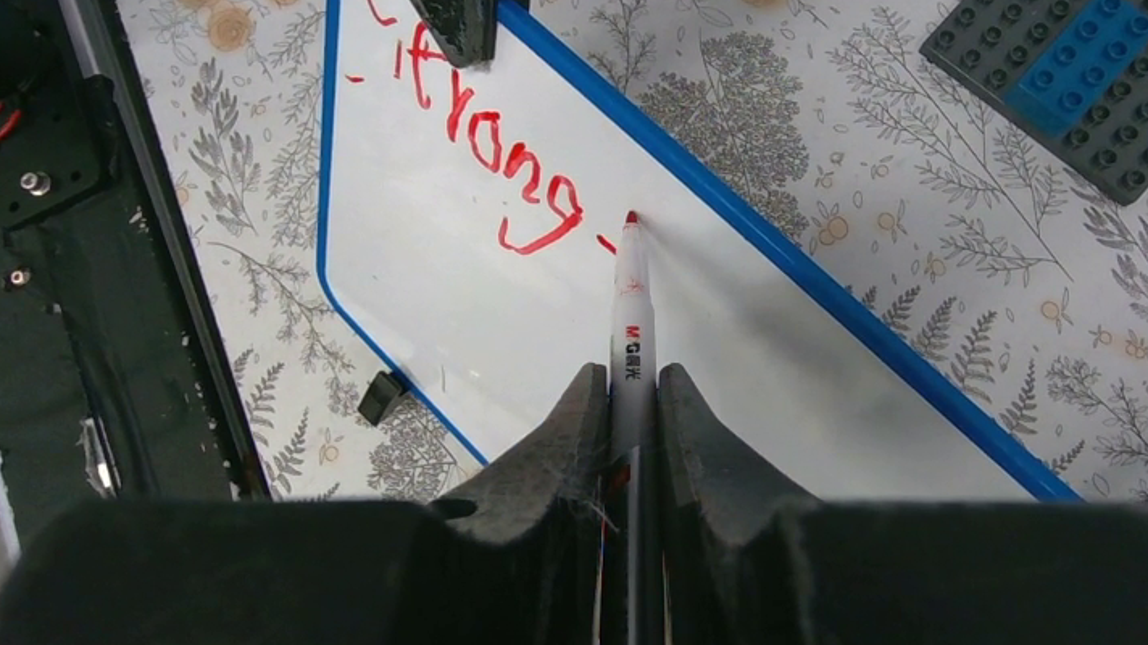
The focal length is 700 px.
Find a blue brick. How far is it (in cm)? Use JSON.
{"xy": [1064, 83], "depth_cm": 32.1}
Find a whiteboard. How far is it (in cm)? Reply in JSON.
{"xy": [466, 236], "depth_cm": 24.6}
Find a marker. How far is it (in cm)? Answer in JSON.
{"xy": [632, 552], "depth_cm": 10.6}
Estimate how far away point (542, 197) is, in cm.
21.2
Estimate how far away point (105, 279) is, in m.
0.389
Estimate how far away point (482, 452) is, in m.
0.326
